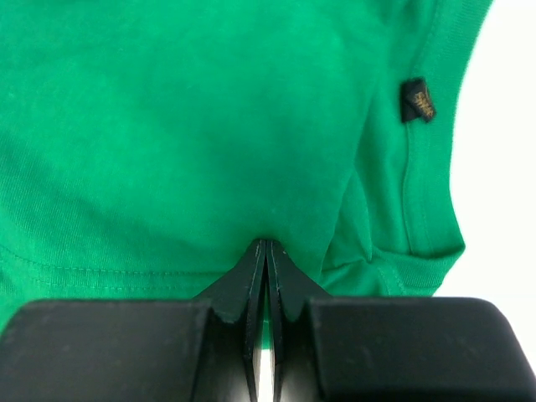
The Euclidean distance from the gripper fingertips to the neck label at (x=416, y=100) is 9 centimetres.
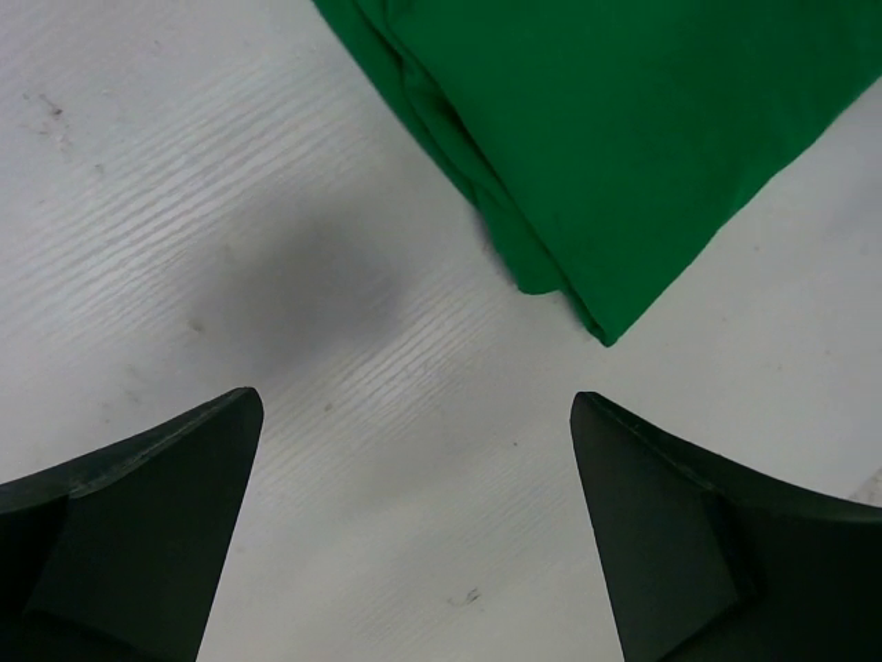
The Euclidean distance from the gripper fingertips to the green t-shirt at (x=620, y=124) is 15 centimetres.
